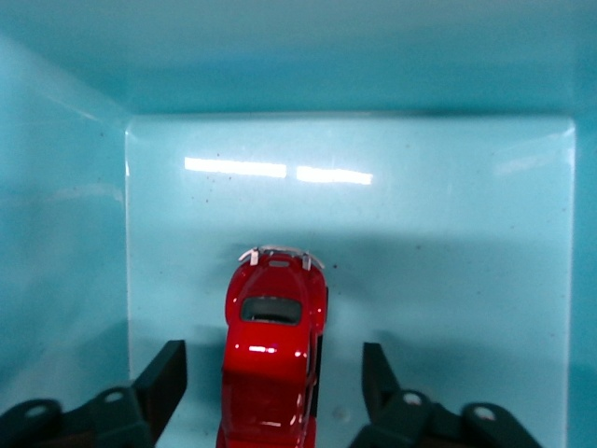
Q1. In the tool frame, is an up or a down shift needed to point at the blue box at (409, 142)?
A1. up

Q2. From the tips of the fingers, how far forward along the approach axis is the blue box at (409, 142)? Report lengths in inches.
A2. 0.6

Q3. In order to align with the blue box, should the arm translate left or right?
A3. right

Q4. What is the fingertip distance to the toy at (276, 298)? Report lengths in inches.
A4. 1.5

